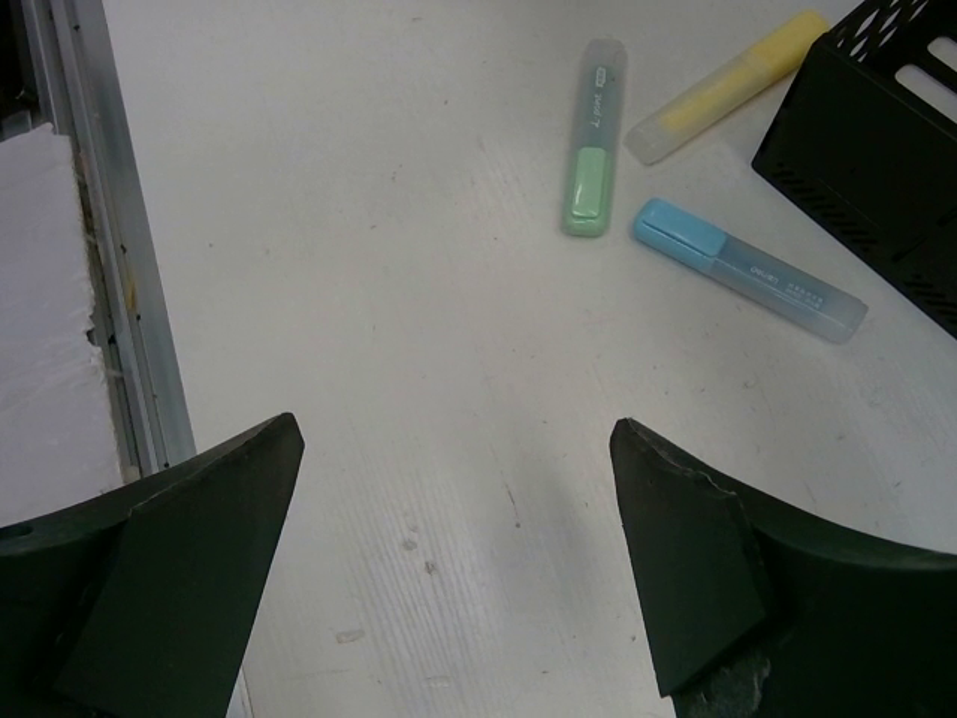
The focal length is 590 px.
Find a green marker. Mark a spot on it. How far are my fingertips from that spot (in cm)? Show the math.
Where the fingertips would meet: at (454, 433), depth ~ 14.9 cm
Green marker: at (586, 213), depth ~ 30.4 cm
Ahead = object depth - fingertip depth = 30.4 - 14.9 = 15.5 cm
Right of the fingertips ~ 6.2 cm
Down from the fingertips ~ -9.7 cm
Distance = sqrt(ahead**2 + right**2 + down**2) = sqrt(15.5**2 + 6.2**2 + (-9.7)**2) = 19.3 cm
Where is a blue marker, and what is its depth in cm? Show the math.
Pixel: (805, 299)
Edges: (639, 215), (857, 327)
Size in the image = sqrt((857 - 639)**2 + (327 - 215)**2) = 245 px
Actual size ~ 11.6 cm
Depth = focal length * actual size / size in the image = 590 * 11.6 / 245 = 27.9 cm
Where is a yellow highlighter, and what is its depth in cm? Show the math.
Pixel: (775, 56)
Edges: (718, 71), (740, 104)
Size in the image = sqrt((740 - 718)**2 + (104 - 71)**2) = 40 px
Actual size ~ 2.2 cm
Depth = focal length * actual size / size in the image = 590 * 2.2 / 40 = 32.5 cm
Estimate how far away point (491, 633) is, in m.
0.277
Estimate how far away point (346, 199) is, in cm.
34.6
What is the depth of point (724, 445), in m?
0.281
